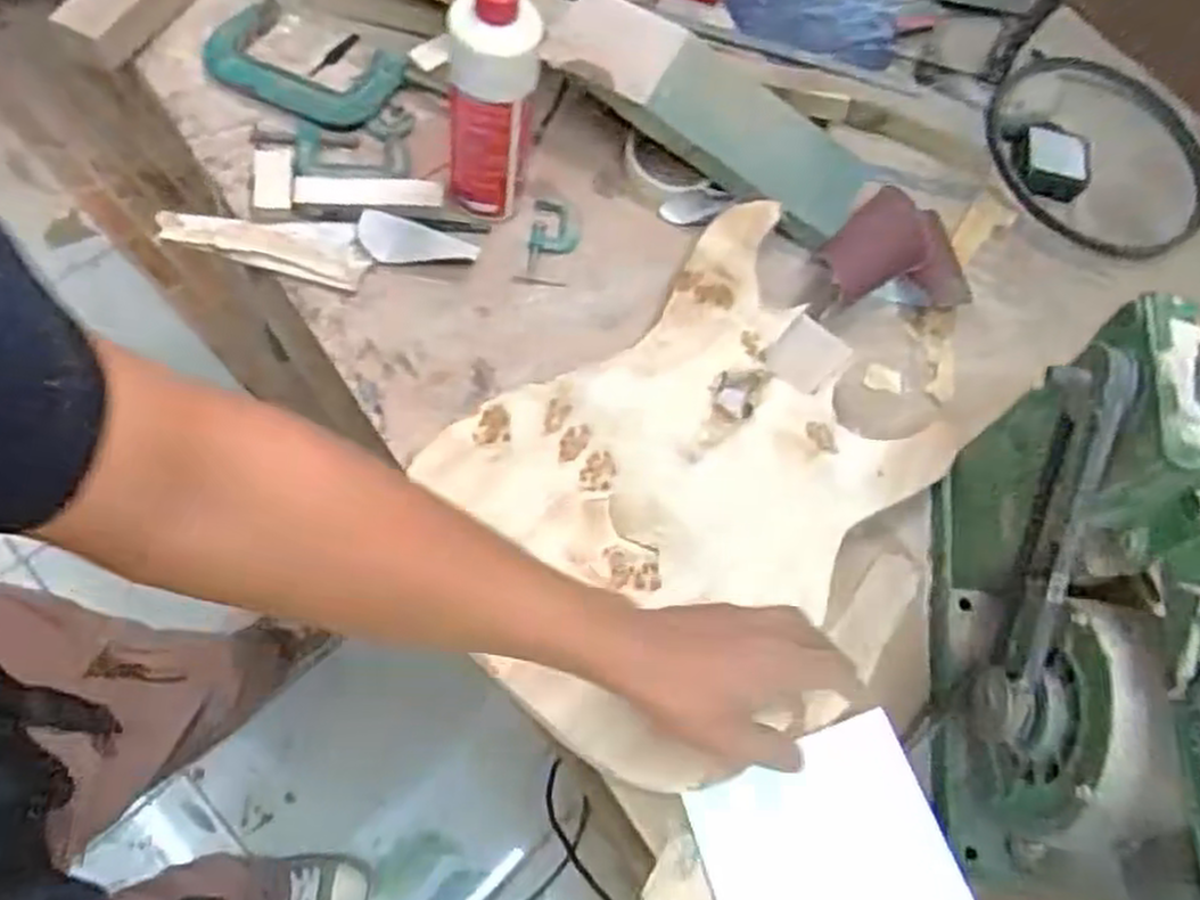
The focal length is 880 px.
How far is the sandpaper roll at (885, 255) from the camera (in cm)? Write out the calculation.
Edges: (818, 255), (956, 256)
Physical size ≈ 12.2 cm
Apparent size = √((956 - 818)² + (256 - 255)²) = 138 px
Depth = focal length · physical size / apparent size = 880 · 12.2 / 138 = 77.8 cm
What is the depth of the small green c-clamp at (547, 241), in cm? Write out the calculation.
Edges: (561, 201), (541, 284)
Physical size ≈ 7.4 cm
Apparent size = √((561 - 541)² + (284 - 201)²) = 85 px
Depth = focal length · physical size / apparent size = 880 · 7.4 / 85 = 76.6 cm
